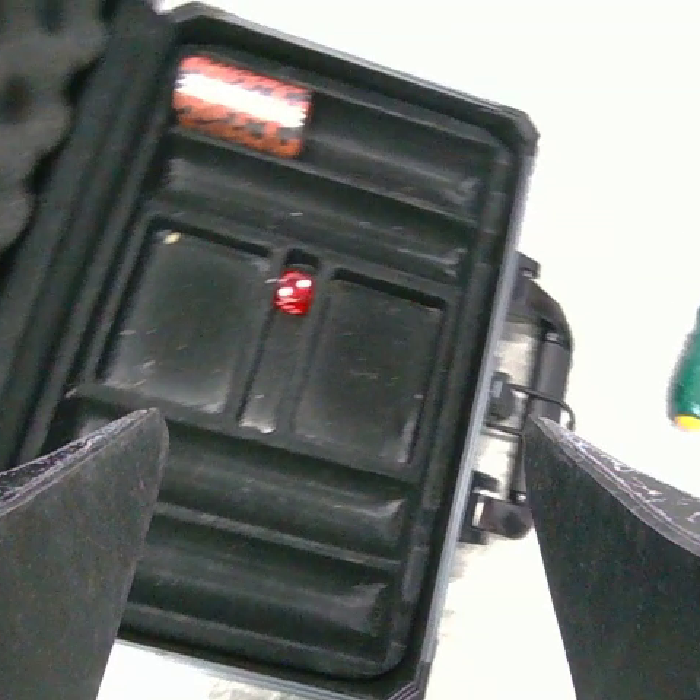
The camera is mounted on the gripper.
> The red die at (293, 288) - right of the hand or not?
no
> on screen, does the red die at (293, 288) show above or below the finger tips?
above
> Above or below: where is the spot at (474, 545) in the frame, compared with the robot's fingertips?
below
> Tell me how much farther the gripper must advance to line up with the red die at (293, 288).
16.1 centimeters
